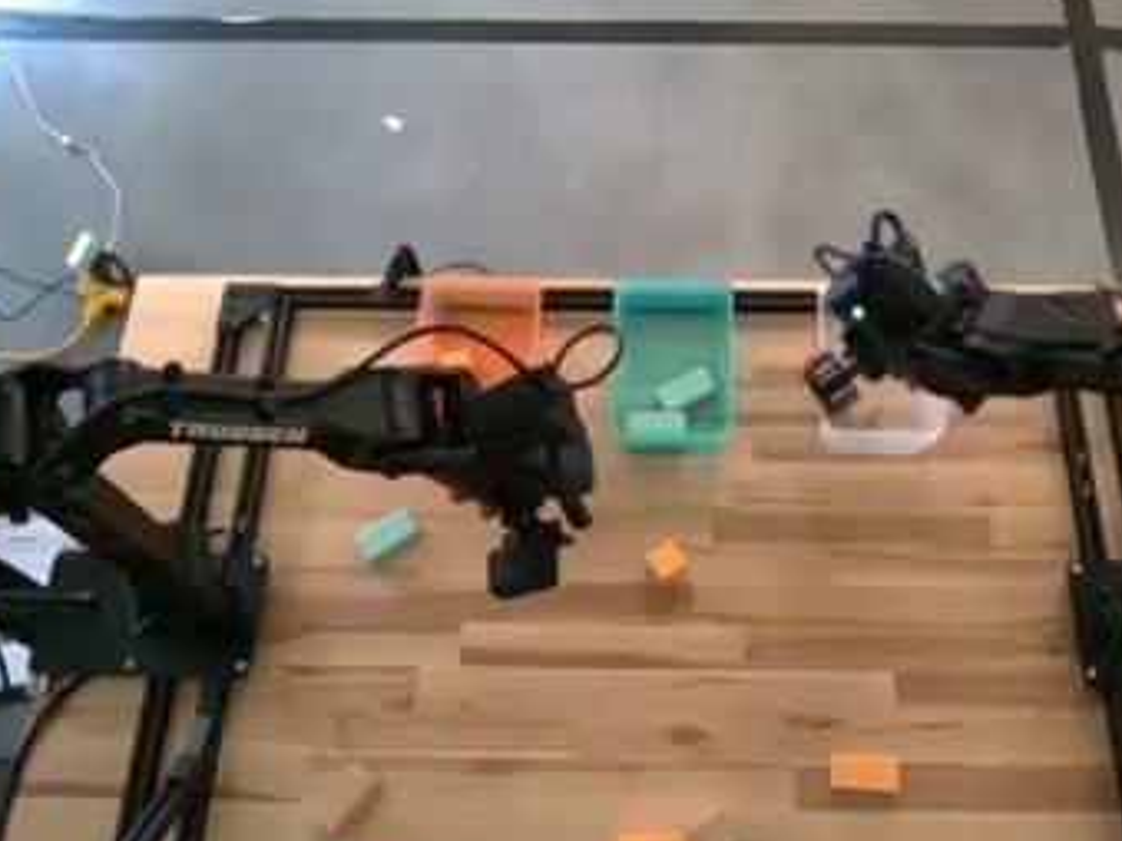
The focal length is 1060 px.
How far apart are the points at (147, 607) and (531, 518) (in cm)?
33.5
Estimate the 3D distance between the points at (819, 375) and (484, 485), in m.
0.322
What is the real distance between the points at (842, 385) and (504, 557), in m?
0.344
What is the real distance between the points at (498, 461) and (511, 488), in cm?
3.2
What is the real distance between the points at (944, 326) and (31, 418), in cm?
65.7
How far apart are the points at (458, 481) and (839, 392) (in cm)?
35.9
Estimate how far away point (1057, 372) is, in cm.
77.6
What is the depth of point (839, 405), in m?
0.971
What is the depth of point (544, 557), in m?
0.878
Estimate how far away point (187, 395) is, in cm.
69.6
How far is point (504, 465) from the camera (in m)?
0.864
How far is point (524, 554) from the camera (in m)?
0.881
